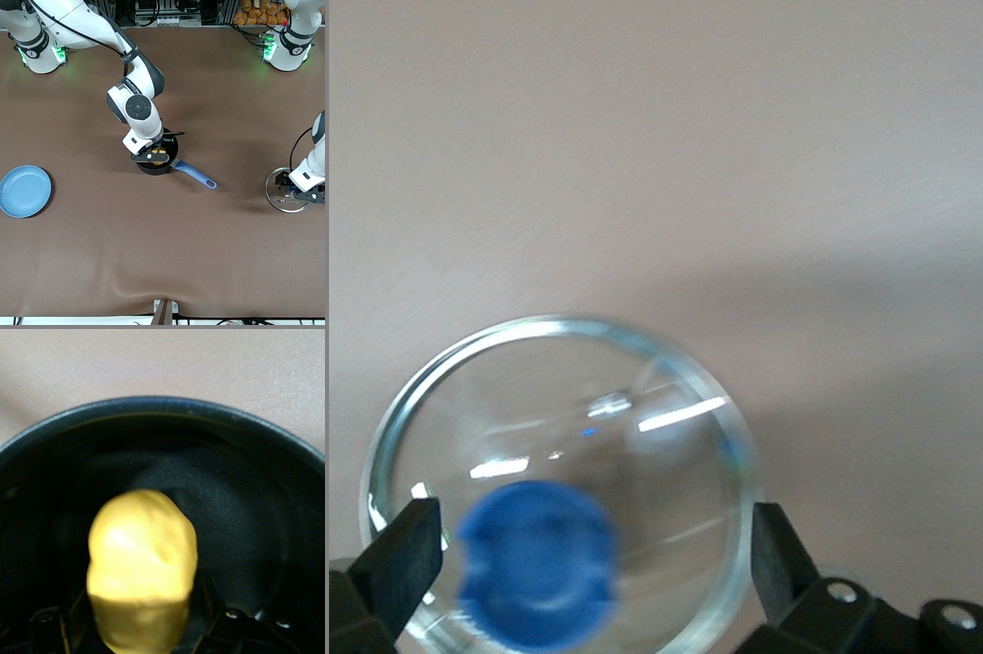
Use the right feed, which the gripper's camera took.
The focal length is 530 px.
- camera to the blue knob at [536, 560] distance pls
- Maybe 17.8 centimetres.
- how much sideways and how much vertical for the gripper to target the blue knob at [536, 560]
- Correction is 2.1 centimetres left and 1.6 centimetres down.
